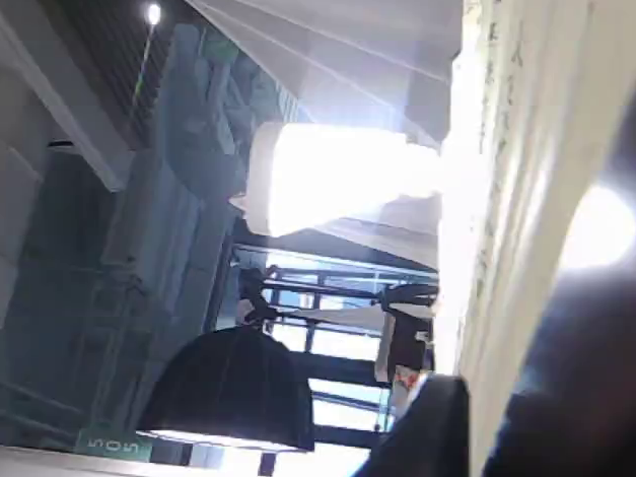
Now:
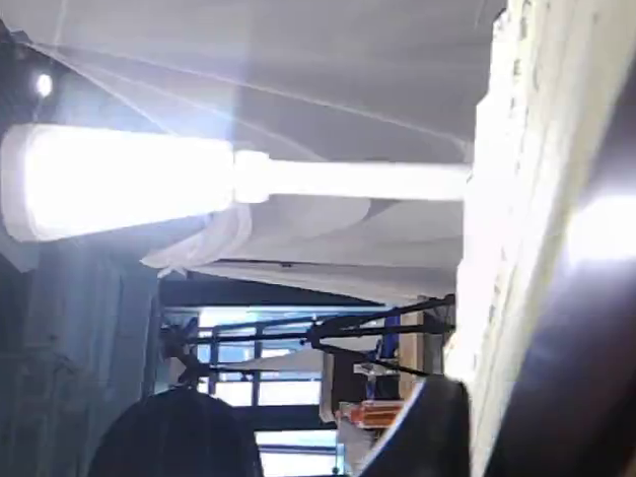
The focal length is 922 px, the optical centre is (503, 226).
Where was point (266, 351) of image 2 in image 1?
[327, 302]
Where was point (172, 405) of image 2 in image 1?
[237, 342]
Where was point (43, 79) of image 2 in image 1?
[153, 9]
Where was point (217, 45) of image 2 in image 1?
[337, 3]
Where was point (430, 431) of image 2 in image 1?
on the gripper
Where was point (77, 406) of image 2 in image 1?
[144, 327]
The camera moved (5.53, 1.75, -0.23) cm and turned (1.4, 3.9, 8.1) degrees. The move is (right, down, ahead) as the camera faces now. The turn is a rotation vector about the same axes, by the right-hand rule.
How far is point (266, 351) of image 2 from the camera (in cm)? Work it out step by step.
In image 1: (327, 302)
Lens distortion: small
With the camera's turn undone = (327, 302) rotated by (-1.4, -3.9, -8.1) degrees = (275, 355)
Parallax in x = 275 − 266 = 9 px, too small to triangulate
Depth by eye ≈ 479.5 cm
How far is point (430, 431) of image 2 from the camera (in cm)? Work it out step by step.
In image 1: it moves with the camera, so can't triangulate
Depth by eye ≈ 9.9 cm
